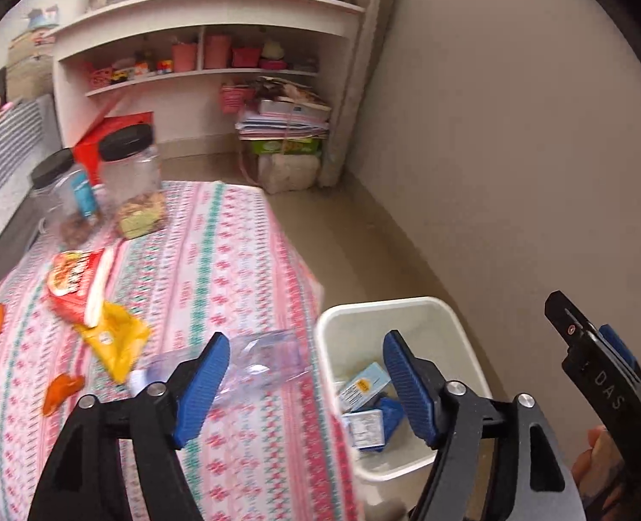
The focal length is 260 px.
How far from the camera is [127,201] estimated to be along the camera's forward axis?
1.029 ft

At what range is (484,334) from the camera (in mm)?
539

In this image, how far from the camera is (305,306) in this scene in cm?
33.5

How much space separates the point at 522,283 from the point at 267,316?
1.703 feet

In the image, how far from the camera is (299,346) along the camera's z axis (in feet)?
0.94

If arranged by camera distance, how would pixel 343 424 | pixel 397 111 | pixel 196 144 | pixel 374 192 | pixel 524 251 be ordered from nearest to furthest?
pixel 343 424 → pixel 524 251 → pixel 397 111 → pixel 374 192 → pixel 196 144

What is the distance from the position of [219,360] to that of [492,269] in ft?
2.02

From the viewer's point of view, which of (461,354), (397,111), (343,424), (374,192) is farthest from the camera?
(374,192)

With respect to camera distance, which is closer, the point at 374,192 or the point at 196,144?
the point at 374,192

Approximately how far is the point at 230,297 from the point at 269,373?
11.2 cm

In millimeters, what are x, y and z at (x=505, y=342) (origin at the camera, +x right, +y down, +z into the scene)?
(434, 184, 481)

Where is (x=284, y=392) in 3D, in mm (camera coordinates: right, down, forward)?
(-36, 139, 250)

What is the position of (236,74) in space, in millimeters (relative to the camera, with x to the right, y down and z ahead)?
(-363, -839, 917)

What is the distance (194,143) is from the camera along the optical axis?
1081 mm

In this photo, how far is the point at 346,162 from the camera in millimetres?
1060

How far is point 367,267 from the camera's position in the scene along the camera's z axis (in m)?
0.79

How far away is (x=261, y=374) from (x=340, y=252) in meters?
0.59

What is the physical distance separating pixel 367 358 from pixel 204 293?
1.025ft

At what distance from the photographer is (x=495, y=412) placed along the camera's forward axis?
0.06 meters

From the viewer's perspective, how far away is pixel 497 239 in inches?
19.69

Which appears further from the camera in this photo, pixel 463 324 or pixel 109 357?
pixel 463 324

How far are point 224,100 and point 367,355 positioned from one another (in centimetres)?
103.2

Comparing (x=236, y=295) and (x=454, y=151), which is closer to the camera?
(x=236, y=295)
